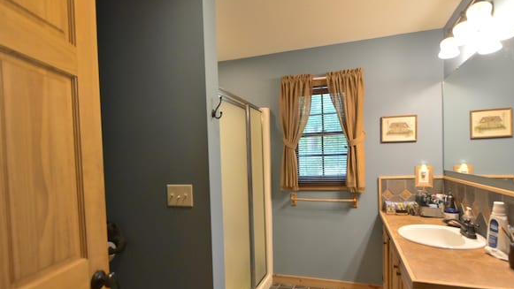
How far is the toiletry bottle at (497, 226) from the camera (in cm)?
116.6
